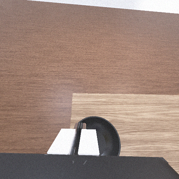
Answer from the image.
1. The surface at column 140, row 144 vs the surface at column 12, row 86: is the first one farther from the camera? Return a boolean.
False
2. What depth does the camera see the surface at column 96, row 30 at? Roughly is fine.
Approx. 2181 millimeters.
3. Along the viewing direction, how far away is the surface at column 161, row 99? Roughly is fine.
Approx. 358 millimeters.
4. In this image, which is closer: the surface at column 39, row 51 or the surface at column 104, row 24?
The surface at column 39, row 51.
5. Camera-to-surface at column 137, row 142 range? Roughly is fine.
Approx. 262 millimeters.
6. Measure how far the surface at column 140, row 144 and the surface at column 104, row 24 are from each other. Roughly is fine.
Approx. 2783 millimeters.
